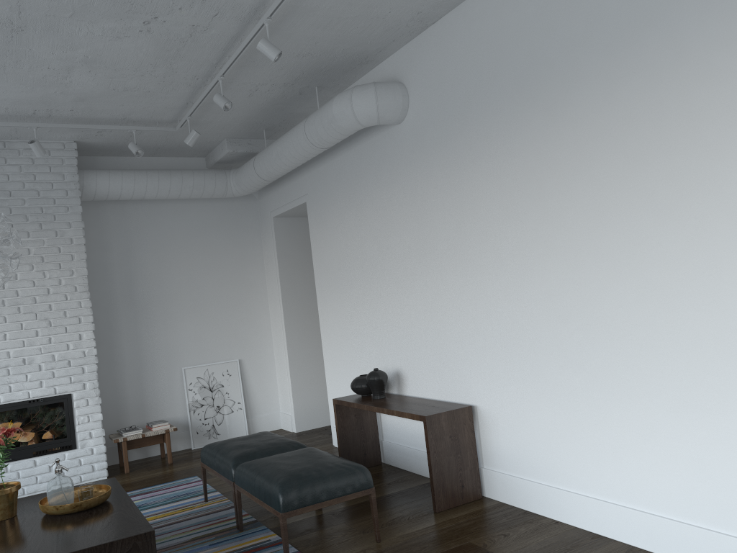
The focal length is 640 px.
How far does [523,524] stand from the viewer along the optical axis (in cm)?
372

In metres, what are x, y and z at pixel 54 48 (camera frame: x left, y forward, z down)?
(2.01, 4.09, -1.46)

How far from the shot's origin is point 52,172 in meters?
6.00

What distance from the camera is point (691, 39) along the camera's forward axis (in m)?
2.79

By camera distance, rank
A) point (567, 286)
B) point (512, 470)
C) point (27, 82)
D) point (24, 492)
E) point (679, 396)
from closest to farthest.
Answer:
1. point (679, 396)
2. point (567, 286)
3. point (512, 470)
4. point (27, 82)
5. point (24, 492)

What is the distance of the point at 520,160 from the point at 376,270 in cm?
186

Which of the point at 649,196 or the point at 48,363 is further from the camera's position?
the point at 48,363

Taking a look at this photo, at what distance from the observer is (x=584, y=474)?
11.6 feet

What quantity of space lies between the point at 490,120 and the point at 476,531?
2456 millimetres

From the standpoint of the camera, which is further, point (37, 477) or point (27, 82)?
point (37, 477)

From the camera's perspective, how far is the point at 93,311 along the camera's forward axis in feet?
21.7

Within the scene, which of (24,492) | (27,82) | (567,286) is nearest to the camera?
(567,286)

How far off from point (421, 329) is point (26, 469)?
3.80 m

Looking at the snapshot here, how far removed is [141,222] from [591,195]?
5.11 metres

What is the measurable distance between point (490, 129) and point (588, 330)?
1382 millimetres

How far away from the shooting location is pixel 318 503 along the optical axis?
3.53m

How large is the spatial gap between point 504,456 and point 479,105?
2.24 meters

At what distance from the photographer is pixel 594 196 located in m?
3.31

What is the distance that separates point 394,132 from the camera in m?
4.90

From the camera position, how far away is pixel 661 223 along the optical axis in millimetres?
2992

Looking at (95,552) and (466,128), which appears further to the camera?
(466,128)

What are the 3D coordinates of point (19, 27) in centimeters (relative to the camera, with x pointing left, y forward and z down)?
(206, 376, -146)

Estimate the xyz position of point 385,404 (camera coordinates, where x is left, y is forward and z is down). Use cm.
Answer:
(-12, 471, 94)
